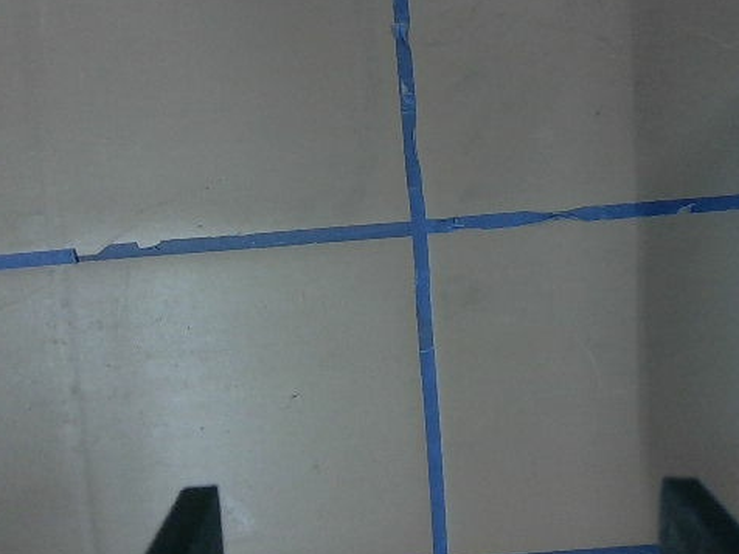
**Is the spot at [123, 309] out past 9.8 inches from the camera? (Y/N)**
Y

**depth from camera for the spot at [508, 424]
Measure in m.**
about 0.498 metres

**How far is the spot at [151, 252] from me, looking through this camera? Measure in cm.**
about 48.8 centimetres

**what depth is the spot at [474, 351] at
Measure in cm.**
about 49.1 centimetres

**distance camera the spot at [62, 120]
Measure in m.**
about 0.476 metres

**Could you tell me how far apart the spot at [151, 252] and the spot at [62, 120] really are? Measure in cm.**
about 10.5 centimetres

